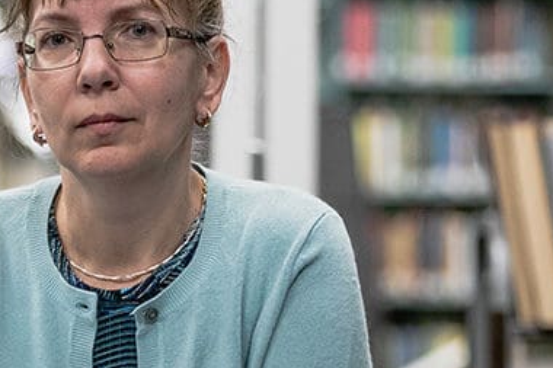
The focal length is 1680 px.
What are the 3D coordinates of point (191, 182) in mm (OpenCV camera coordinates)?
(-81, -1, 1601)

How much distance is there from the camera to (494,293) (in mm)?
2878

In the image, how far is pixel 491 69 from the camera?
241 inches

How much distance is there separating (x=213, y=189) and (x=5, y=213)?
0.20 metres

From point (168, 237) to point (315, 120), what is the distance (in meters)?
1.67

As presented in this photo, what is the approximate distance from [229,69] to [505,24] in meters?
4.60

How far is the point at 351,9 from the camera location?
609cm

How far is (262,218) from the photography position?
157cm

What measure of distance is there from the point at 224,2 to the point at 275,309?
32 cm

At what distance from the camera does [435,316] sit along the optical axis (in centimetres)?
619

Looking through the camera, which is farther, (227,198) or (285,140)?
(285,140)

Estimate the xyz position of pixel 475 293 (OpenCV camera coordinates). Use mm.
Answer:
(350, 192, 2938)

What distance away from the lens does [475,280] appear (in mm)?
2958

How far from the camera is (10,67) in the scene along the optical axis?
5.30ft

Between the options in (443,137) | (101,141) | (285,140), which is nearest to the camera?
(101,141)

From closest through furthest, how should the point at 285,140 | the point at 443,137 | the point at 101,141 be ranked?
1. the point at 101,141
2. the point at 285,140
3. the point at 443,137

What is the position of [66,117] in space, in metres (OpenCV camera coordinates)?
(-0.18, -0.06, 1.48)

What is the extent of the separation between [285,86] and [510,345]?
2.07ft

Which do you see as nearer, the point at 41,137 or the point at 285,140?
the point at 41,137

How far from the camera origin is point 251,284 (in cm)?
153

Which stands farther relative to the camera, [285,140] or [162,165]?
[285,140]

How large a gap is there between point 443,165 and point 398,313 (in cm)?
58

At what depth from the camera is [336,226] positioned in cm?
159
